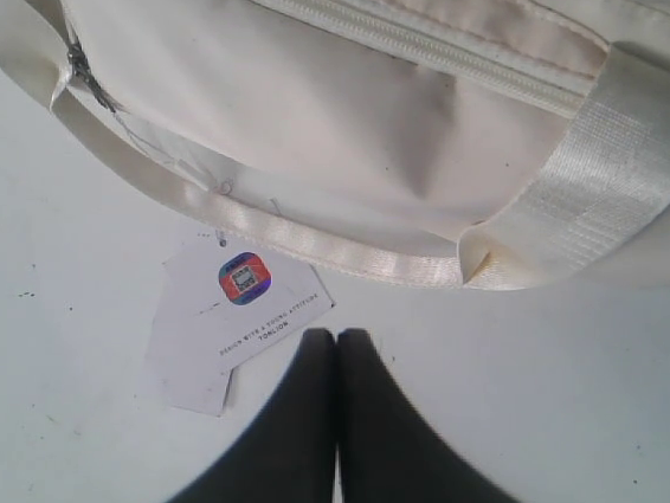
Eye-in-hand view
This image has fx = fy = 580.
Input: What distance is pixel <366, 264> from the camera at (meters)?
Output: Approximately 0.301 meters.
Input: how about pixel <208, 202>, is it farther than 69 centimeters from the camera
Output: nope
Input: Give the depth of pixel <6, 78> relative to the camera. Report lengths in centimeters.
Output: That's 35.1 centimeters.
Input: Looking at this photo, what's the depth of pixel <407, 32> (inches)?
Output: 6.8 inches or so.
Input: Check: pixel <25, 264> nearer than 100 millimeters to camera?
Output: nope
